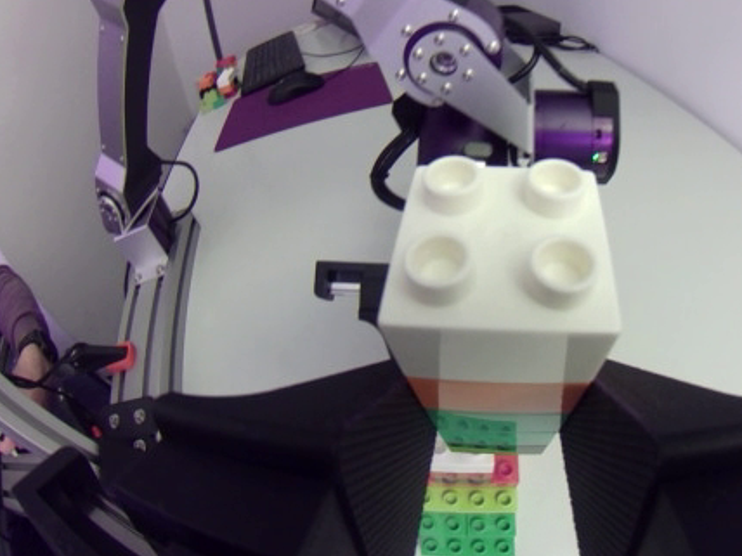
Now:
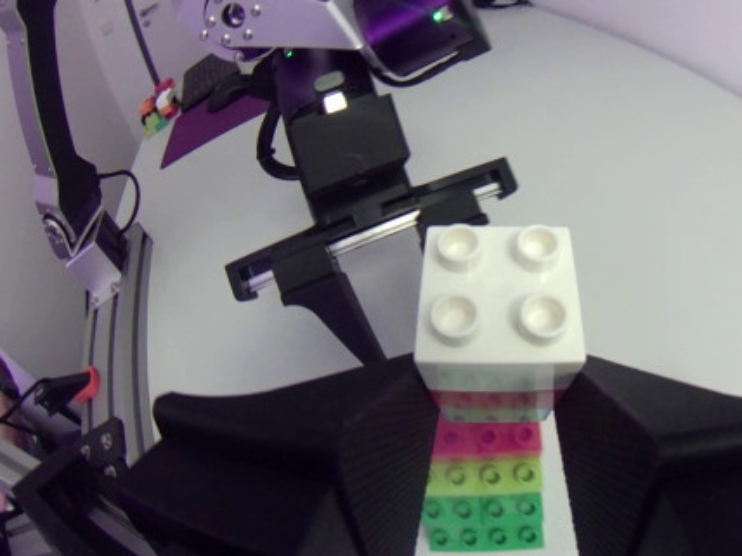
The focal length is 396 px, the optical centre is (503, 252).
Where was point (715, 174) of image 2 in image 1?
[735, 263]
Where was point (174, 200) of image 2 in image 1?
[227, 187]
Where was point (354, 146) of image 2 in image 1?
hidden
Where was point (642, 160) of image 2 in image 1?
[671, 240]
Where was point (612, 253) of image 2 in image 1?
[626, 328]
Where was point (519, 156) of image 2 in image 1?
hidden
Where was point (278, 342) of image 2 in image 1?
[318, 352]
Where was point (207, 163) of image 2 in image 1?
[264, 157]
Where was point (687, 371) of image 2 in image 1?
hidden
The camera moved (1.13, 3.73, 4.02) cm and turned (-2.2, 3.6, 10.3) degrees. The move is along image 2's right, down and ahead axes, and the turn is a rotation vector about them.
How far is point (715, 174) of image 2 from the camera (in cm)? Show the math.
Match in image 1: (735, 263)
Lens distortion: too large to triangulate
Estimated depth ~ 39.5 cm
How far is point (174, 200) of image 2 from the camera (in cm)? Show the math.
Match in image 1: (227, 187)
Lens distortion: too large to triangulate
Estimated depth ~ 41.6 cm
